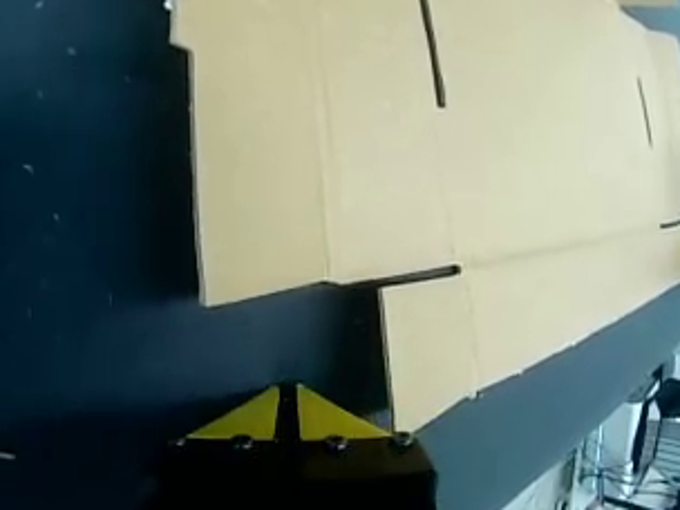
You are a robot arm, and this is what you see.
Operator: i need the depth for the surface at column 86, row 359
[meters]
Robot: roughly 0.083 m
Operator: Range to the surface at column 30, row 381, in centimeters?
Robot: roughly 7.6 cm
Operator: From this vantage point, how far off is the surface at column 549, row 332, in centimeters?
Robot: roughly 16.1 cm
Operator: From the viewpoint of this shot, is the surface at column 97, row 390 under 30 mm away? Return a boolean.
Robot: false
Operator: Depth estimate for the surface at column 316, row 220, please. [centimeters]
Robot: roughly 10.6 cm
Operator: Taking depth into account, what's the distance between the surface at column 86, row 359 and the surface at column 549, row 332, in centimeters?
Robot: roughly 15.0 cm
